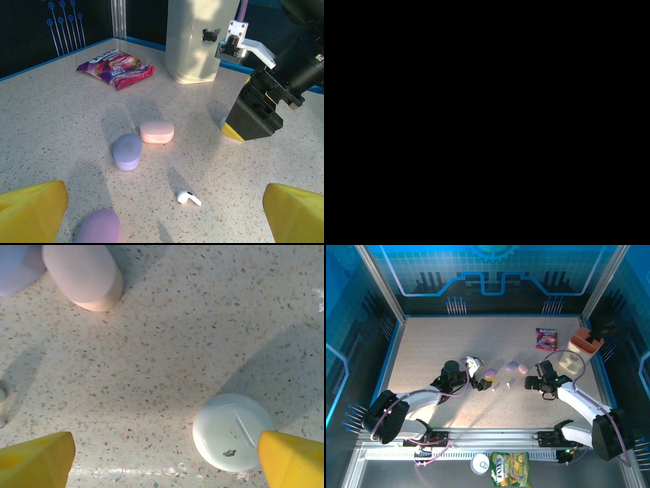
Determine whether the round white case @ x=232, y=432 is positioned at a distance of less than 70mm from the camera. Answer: nope
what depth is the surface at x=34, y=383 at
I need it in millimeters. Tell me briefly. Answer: About 155mm from the camera.
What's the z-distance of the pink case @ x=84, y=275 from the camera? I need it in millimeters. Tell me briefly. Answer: Estimated at 126mm.
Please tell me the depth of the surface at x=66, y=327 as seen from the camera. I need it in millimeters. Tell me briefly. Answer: That's 153mm.
